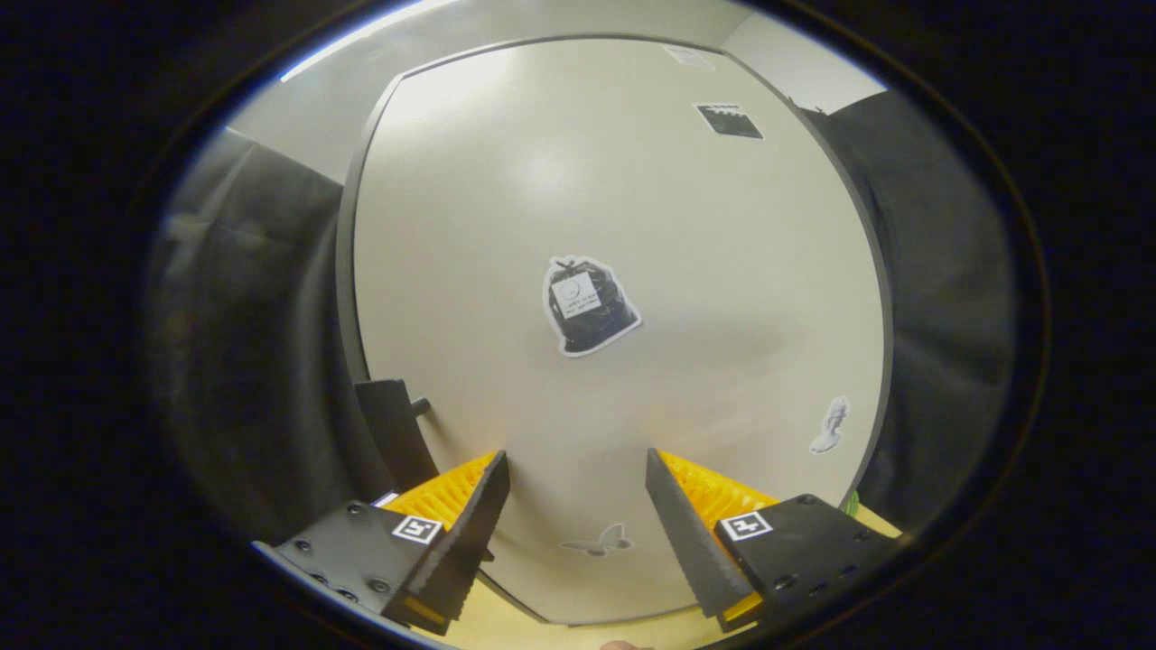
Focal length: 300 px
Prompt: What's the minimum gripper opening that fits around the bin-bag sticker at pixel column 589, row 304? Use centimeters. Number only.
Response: 3.6

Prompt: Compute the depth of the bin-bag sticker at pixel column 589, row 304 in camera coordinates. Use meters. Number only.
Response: 0.129

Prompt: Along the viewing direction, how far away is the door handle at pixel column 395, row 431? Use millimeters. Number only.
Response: 98

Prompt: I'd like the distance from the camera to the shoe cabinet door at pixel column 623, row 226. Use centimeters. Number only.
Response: 12.7

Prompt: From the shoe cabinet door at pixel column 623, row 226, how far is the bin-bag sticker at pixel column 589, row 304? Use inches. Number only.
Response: 1.8

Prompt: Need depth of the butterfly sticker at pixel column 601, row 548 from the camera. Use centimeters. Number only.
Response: 13.8

